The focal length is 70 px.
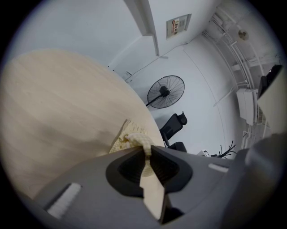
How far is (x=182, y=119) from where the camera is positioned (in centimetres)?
123.7

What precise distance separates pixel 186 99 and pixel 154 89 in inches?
35.72

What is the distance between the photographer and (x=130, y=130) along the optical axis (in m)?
0.264

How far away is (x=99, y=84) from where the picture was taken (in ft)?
0.953

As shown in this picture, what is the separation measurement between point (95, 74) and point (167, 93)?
1147 millimetres

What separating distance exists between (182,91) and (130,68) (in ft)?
3.808

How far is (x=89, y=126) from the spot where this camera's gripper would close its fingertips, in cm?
17.7

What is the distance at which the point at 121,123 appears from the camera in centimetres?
28.3

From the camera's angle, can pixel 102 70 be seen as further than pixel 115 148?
Yes

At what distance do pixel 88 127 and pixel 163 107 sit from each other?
1460mm

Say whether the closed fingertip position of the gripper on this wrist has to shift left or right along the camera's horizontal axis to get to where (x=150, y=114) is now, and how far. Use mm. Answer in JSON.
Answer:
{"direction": "right", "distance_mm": 52}

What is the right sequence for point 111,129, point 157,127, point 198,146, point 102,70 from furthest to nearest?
point 198,146 > point 157,127 > point 102,70 > point 111,129

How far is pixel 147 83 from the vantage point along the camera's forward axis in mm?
1549

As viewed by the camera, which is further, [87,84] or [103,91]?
[103,91]

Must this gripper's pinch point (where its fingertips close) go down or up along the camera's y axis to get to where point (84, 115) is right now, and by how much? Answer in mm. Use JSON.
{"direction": "up", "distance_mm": 46}

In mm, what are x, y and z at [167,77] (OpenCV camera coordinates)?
(348, -542, 925)

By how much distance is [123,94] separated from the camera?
44.6cm

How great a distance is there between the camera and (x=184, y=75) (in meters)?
1.314

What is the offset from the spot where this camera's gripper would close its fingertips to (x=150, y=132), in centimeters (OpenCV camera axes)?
(3.7, 8.6, 36.4)

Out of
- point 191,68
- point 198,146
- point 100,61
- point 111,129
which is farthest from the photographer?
point 198,146

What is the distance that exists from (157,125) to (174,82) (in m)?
1.131

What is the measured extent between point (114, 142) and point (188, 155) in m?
0.212

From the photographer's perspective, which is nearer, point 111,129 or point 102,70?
point 111,129

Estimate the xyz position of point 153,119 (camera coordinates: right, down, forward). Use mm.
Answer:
(86, 63, 676)

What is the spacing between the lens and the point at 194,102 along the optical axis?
1.415 metres

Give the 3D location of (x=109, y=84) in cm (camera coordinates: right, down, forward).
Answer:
(-21.5, -17.7, 37.4)

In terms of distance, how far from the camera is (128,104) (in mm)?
427
